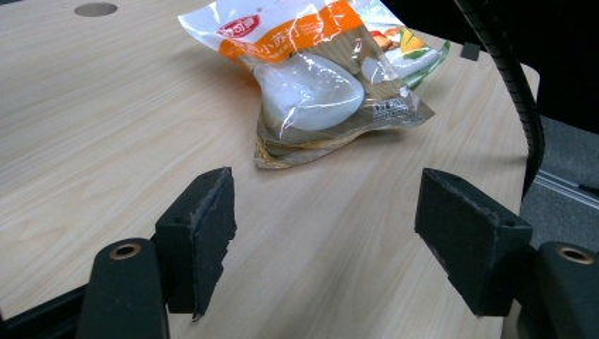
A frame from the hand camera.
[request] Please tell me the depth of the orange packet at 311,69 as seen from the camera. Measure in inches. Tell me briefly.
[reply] 10 inches from the camera.
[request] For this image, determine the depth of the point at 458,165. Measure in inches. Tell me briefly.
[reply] Approximately 10 inches.
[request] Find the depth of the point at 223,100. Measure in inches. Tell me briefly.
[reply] Roughly 11 inches.
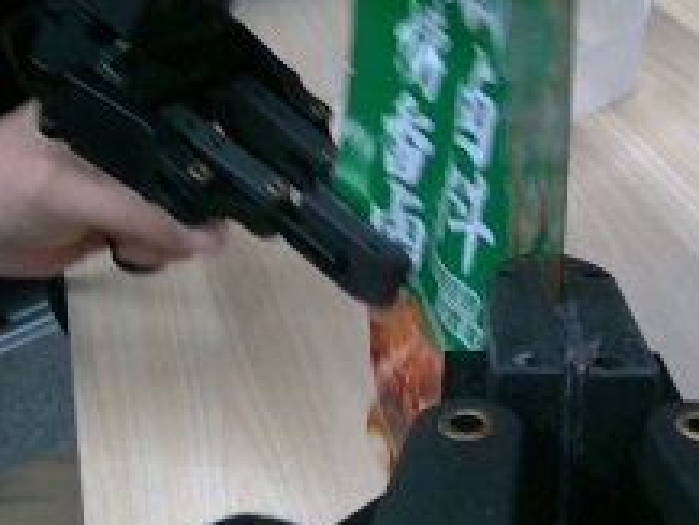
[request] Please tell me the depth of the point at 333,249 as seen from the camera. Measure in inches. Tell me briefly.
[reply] 8 inches from the camera.
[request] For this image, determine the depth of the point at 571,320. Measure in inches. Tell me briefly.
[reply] Approximately 3 inches.
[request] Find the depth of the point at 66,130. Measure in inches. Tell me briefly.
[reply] Roughly 9 inches.
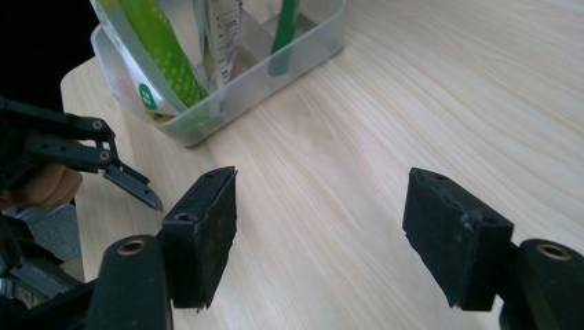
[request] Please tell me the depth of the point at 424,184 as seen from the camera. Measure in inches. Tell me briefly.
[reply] 4 inches from the camera.
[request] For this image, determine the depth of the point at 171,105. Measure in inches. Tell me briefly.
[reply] Approximately 10 inches.
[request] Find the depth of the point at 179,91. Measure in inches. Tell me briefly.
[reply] Roughly 10 inches.
